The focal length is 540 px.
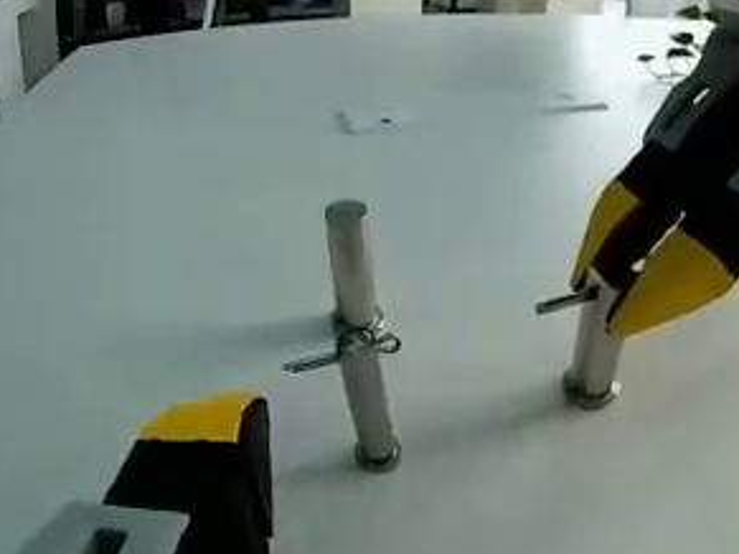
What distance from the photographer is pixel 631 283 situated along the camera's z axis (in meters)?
0.177

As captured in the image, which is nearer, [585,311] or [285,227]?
[585,311]

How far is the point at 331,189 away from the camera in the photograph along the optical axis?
39.4 cm

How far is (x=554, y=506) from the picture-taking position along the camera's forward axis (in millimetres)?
181

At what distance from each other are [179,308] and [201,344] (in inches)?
1.31

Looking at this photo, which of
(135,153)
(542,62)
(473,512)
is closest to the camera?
(473,512)

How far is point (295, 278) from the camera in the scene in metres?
0.308

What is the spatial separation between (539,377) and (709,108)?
0.457 feet

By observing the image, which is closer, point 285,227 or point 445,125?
point 285,227

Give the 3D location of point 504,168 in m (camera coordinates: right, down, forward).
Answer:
(0.106, -0.085, 0.409)

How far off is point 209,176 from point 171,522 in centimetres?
28.8

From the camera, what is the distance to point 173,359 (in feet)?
0.846

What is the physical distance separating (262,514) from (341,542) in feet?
0.319

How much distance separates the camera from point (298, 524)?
186mm

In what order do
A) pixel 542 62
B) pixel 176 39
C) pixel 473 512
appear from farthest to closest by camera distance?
pixel 176 39, pixel 542 62, pixel 473 512

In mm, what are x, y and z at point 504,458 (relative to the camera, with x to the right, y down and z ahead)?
(48, 73, 202)

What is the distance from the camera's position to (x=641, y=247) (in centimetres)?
19.0

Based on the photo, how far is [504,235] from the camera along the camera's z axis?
0.332 m

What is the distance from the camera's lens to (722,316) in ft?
0.812

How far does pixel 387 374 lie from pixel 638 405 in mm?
113

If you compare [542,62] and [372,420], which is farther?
[542,62]

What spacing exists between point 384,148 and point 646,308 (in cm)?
31.2

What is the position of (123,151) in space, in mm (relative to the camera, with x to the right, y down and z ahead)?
(-241, -100, 465)
